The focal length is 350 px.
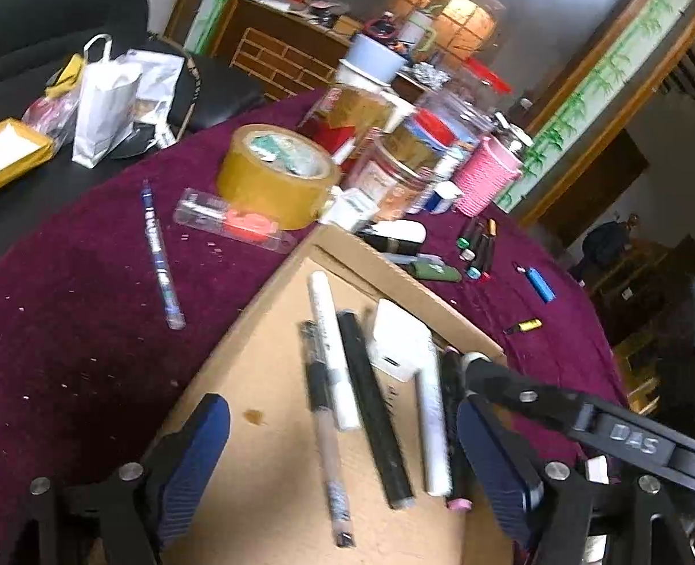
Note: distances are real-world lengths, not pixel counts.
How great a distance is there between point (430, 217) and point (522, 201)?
1.138 meters

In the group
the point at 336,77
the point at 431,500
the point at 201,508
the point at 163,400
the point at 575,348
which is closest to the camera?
the point at 201,508

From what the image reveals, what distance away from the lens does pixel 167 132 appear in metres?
0.830

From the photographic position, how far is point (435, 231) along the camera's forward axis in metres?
0.481

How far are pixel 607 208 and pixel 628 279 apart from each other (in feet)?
6.714

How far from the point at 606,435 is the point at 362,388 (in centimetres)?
15.2

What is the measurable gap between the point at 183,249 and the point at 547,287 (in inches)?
23.66

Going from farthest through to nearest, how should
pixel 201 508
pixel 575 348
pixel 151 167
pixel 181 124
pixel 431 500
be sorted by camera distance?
1. pixel 181 124
2. pixel 575 348
3. pixel 151 167
4. pixel 431 500
5. pixel 201 508

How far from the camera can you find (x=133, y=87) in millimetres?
581

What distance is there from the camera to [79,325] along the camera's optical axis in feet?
0.519

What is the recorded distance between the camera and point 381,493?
184 millimetres

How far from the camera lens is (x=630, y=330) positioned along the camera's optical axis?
2.407 metres

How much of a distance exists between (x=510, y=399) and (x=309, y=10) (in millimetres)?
1463

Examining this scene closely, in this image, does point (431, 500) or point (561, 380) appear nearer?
point (431, 500)

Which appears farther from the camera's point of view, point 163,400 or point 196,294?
point 196,294

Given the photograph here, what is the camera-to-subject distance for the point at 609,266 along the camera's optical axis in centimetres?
273.8

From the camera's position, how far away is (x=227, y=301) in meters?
0.230

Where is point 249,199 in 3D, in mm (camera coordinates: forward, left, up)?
(283, 82, 71)

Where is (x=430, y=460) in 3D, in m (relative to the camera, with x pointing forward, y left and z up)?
(0.211, -0.057, -0.119)

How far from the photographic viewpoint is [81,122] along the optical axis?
0.550 m

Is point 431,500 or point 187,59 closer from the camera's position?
point 431,500

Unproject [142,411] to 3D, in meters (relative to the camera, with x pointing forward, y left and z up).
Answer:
(0.153, 0.108, -0.066)

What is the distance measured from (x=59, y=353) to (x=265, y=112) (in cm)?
42.9
